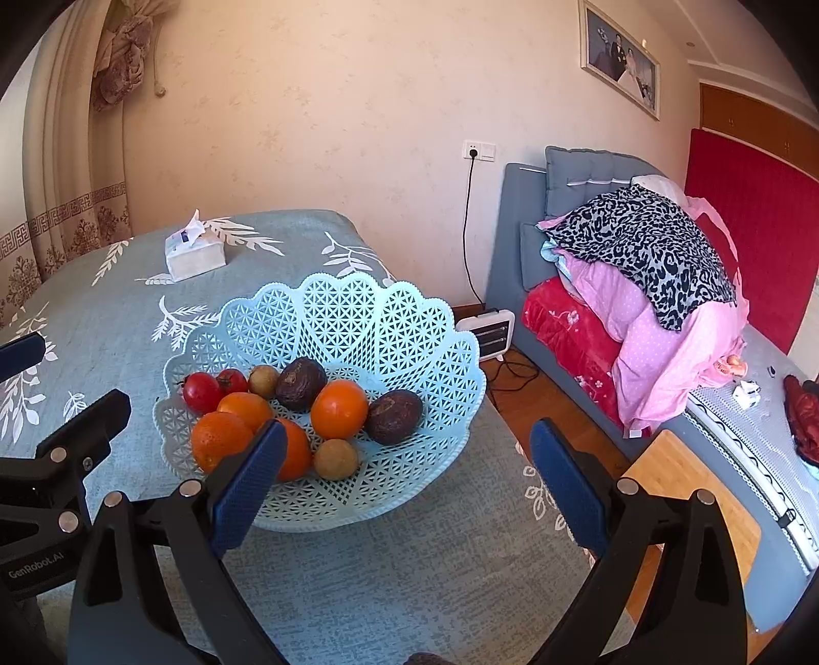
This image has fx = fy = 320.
**Does the dark brown fruit located at [393, 416] measure wider than 6 cm across? Return a boolean.**
false

**What's the camera's distance to the light blue lattice fruit basket (centimetres)?**
25.8

**Where along the depth axis is the small white heater, counting from the camera (centimetres)?**
133.8

